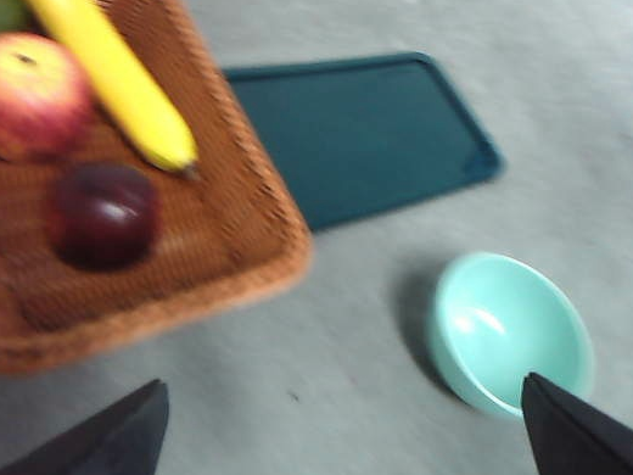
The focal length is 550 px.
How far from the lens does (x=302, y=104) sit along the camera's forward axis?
496 mm

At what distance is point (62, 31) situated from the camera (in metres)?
0.373

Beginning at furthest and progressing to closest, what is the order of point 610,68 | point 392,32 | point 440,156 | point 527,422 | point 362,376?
point 610,68
point 392,32
point 440,156
point 362,376
point 527,422

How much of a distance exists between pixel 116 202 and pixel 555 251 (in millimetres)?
398

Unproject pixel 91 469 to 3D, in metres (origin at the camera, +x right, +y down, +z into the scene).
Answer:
(-0.037, 0.038, 0.093)

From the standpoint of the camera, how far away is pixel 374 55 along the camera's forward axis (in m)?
0.572

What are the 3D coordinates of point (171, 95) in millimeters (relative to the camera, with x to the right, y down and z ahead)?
(-106, -104, 418)

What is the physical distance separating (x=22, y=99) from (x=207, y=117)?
11.3 centimetres

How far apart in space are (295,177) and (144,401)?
1.139ft

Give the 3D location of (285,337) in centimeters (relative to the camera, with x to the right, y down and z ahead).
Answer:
(-2.1, 6.9, 37.7)

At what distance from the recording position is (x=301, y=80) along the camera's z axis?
0.511 metres

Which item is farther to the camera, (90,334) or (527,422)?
(90,334)

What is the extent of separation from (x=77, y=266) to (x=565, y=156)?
50.6cm

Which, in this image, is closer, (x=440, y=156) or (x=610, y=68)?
(x=440, y=156)

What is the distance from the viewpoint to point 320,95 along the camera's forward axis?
20.08 inches

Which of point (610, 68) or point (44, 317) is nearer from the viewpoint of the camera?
point (44, 317)

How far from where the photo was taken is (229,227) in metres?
0.386

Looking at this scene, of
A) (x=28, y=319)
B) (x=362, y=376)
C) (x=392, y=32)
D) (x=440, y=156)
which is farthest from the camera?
(x=392, y=32)

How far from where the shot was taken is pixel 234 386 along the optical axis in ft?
1.143

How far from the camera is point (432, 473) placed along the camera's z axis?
0.362 meters

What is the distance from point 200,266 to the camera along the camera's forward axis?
1.230ft

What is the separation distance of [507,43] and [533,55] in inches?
1.54

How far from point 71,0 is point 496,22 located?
1.675 ft
